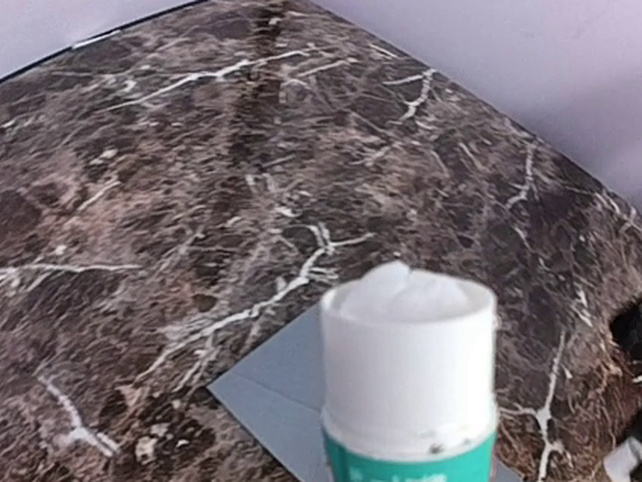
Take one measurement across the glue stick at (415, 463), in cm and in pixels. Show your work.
Physical size: about 2.0 cm
Edges: (331, 465), (491, 462)
Size in the image = sqrt((491 - 331)^2 + (465 - 462)^2) = 160 px
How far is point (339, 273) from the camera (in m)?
0.401
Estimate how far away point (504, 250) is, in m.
0.497
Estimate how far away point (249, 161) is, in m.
0.434
